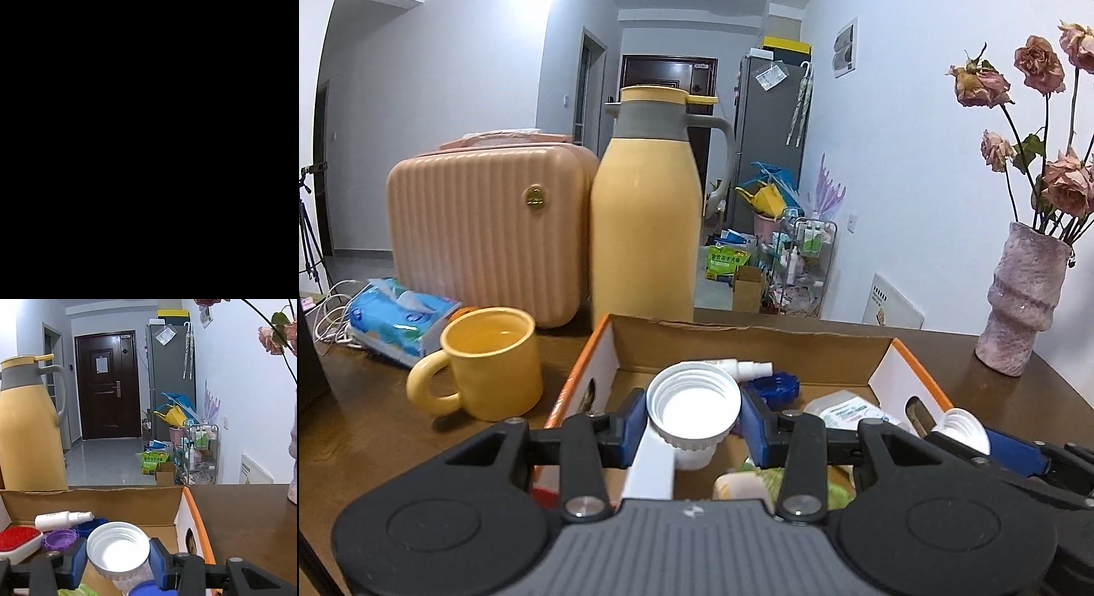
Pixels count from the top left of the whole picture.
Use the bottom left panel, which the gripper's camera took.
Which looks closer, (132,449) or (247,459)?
(247,459)

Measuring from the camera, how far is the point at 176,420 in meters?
2.555

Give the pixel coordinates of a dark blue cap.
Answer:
[91,524]

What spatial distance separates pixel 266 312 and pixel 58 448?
1.093 meters

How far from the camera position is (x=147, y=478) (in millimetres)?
2759

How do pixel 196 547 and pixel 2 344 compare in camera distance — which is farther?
pixel 2 344

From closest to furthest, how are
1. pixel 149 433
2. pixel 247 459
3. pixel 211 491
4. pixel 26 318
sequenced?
pixel 211 491, pixel 247 459, pixel 26 318, pixel 149 433

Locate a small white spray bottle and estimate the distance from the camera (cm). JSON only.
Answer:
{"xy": [61, 518], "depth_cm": 35.2}

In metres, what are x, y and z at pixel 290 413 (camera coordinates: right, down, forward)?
(0.585, -0.160, 0.889)

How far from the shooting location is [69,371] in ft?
13.574

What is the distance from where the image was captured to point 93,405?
453.0 centimetres

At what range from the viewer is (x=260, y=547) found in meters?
0.322

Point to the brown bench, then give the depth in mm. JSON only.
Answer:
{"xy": [266, 544], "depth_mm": 326}

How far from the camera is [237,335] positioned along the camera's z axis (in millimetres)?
1378

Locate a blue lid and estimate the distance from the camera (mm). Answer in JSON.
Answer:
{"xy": [150, 592], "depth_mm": 212}

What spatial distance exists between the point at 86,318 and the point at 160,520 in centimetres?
474.2

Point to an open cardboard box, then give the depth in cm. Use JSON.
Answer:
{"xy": [91, 503], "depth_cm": 37.8}

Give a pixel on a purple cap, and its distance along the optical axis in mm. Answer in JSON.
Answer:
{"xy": [60, 539], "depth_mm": 313}

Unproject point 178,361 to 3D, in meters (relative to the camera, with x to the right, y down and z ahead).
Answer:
(0.380, -1.034, 2.816)

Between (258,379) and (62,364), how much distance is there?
3544 millimetres

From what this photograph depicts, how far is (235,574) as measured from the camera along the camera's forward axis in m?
0.075

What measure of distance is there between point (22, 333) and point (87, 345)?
1967 millimetres

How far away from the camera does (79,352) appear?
432.5 cm
